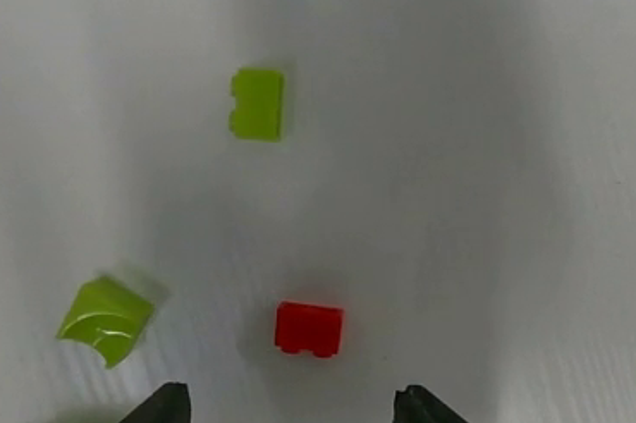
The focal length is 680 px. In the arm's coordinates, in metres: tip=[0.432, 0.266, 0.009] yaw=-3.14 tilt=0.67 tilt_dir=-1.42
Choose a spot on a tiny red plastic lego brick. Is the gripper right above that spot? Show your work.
Tiny red plastic lego brick: pixel (311, 329)
Spot straight below the gripper: (301, 370)
Error right in the image ≈ 0.003 m
Error up in the image ≈ 0.012 m
Image right, in the arm's axes = (cos(yaw), sin(yaw)) = (cos(-3.14), sin(-3.14)) = (-1.000, -0.002)
Image up, in the arm's axes = (-sin(yaw), cos(yaw)) = (0.002, -1.000)
Move = error right * image right + error up * image up = 0.003 * (-1.000, -0.002) + 0.012 * (0.002, -1.000) = (-0.003, -0.012) m
Target = tip + move = (0.432, 0.266) + (-0.003, -0.012) = (0.429, 0.254) m
Distance to move = sqrt((-0.003)^2 + (-0.012)^2) = 0.012 m
Lined up (within 0.02 m)? 0.012 < 0.02, so yes
